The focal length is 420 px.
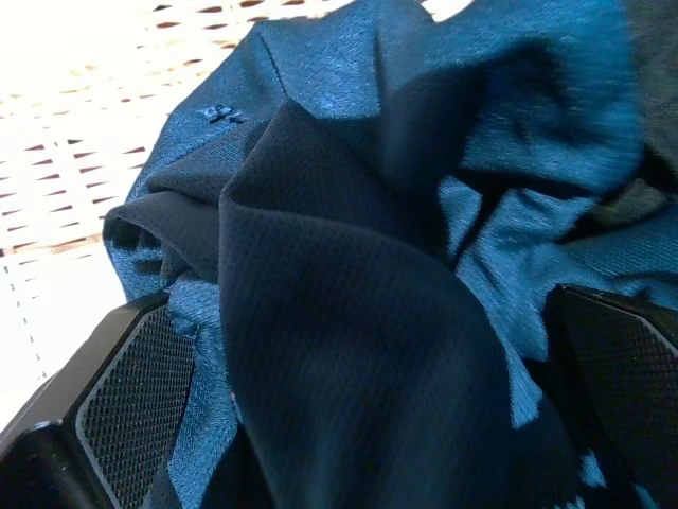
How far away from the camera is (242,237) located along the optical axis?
7.3 centimetres

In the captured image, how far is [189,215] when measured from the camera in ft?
0.315

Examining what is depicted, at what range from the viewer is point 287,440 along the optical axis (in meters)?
0.069

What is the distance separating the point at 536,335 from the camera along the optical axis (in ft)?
0.312

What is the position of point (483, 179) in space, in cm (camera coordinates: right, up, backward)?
(3.6, 1.9, -10.1)

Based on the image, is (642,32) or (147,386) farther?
(642,32)

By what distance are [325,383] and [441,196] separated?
5.4 centimetres

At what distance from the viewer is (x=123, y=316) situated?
0.274 ft

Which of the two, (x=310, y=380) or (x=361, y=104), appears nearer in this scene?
(x=310, y=380)

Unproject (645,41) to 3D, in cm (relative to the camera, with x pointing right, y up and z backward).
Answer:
(8.6, 6.0, -11.4)

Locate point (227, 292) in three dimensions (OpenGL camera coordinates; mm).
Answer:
(-19, -6, -73)

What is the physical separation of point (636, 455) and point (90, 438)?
0.318 ft

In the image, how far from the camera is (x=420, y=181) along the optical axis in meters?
0.095

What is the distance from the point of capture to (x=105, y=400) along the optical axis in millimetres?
68

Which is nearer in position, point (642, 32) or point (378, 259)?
point (378, 259)

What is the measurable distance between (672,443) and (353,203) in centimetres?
7.1

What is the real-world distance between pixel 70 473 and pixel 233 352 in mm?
29

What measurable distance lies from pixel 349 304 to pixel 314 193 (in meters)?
0.024

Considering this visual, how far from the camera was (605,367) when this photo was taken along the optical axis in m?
0.083

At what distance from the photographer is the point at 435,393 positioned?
0.067 m
